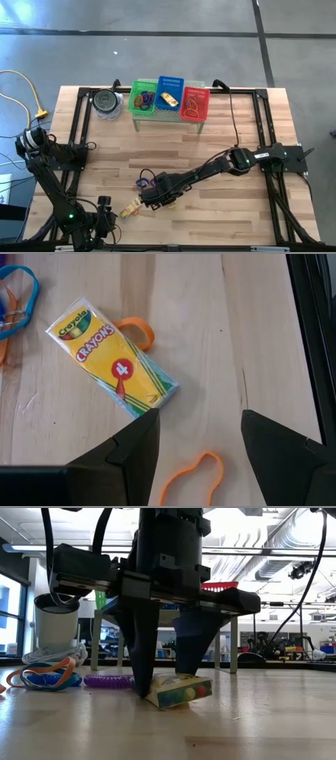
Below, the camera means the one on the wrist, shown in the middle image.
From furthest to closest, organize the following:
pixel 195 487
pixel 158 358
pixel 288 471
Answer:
pixel 158 358
pixel 195 487
pixel 288 471

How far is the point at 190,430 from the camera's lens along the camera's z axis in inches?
6.16

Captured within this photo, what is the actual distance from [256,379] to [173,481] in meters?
0.091

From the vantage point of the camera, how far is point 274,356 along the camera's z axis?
161 millimetres

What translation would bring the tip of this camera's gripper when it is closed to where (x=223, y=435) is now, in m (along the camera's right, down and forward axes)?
(0.023, 0.018, 0.045)

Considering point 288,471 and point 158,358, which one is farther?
point 158,358

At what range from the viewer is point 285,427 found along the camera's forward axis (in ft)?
0.261

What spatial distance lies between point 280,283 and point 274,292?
0.010 meters

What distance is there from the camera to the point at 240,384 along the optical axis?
0.160 metres

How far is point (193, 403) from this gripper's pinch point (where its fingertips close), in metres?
0.051

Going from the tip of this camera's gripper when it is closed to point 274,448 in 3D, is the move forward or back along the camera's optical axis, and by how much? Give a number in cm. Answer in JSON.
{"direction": "back", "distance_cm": 3.6}

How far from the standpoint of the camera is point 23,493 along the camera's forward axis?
0.120ft

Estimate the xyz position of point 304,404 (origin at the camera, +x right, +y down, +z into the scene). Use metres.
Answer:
(0.095, 0.017, 0.152)

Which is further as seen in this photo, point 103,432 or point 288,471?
point 103,432

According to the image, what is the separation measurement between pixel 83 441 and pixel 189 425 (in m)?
0.076

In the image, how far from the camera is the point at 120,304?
182 mm

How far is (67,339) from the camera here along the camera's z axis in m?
0.162

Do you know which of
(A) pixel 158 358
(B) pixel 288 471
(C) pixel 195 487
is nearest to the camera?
(B) pixel 288 471

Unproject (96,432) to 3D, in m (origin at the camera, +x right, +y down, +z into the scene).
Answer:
(-0.051, 0.037, 0.163)

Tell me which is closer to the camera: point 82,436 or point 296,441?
point 296,441

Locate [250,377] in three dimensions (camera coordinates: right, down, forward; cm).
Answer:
(5.9, -0.2, 16.0)

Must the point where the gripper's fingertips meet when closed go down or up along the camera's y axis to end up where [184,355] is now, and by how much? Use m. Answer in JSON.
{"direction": "up", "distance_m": 0.038}

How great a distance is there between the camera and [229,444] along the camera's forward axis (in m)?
0.152

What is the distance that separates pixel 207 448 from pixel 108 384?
0.080 metres

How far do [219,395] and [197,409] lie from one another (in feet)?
0.060

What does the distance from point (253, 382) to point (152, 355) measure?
7.6cm

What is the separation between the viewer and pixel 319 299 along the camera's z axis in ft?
0.541
